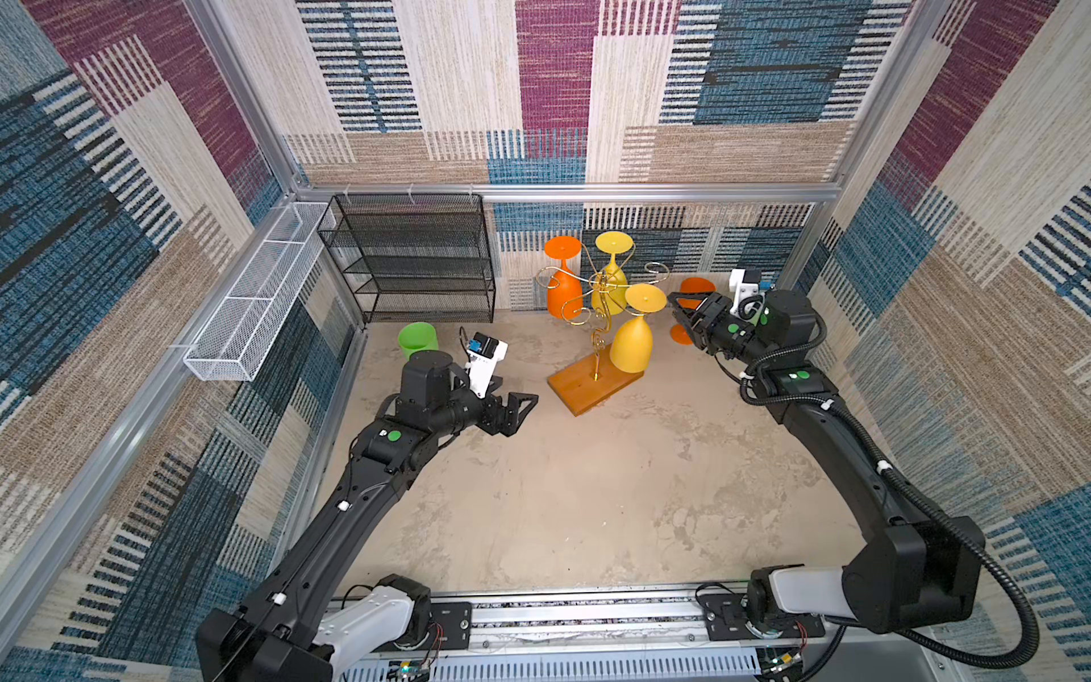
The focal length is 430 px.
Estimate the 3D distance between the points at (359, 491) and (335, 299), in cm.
82.4
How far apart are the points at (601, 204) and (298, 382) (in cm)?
81.1
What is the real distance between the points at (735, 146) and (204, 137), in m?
1.00
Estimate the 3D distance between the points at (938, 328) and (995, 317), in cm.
9.9
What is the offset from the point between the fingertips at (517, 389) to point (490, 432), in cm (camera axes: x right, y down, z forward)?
-3.5, 5.7, -8.9
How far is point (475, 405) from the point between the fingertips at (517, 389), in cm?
11.8
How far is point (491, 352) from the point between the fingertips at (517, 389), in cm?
12.5
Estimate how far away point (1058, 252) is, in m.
0.56
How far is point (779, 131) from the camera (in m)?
0.90
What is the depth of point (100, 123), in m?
0.55
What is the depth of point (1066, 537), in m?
0.56
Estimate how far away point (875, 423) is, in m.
0.90
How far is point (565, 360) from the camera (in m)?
1.13
